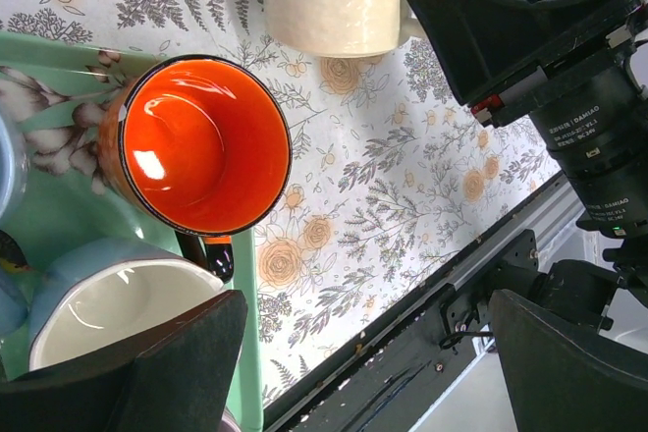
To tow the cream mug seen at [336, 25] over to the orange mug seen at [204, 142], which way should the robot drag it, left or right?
left
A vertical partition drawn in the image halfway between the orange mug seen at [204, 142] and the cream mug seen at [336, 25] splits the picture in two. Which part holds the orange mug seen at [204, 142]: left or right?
left
